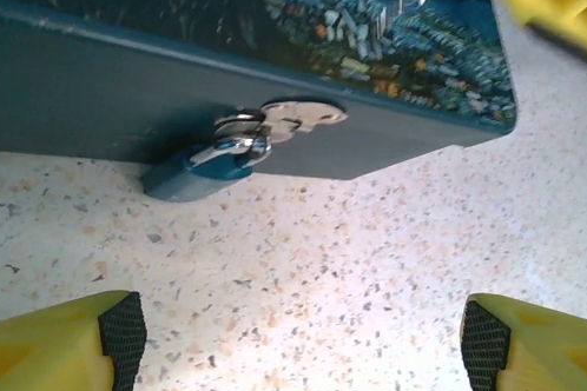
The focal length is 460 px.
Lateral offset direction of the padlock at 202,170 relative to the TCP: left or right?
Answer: Left.
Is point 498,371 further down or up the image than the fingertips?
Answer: Down.
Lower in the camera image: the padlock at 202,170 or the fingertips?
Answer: The fingertips.
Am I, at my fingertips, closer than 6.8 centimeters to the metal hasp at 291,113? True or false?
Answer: True.
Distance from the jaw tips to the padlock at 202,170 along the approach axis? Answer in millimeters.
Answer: 40 millimeters.
